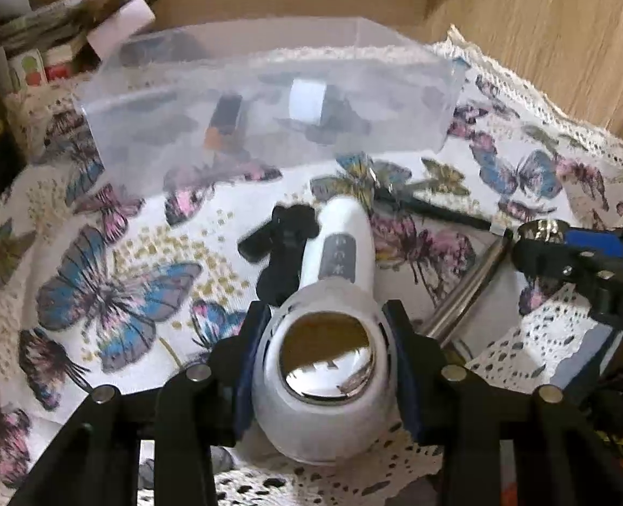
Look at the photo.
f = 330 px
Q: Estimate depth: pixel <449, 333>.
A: Approximately 14.0 cm.
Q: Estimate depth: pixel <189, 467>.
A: Approximately 5.1 cm.
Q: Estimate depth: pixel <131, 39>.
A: Approximately 21.9 cm.
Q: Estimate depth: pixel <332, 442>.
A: Approximately 8.3 cm.
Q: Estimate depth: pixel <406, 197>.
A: Approximately 20.9 cm.
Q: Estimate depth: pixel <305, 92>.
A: Approximately 17.6 cm.
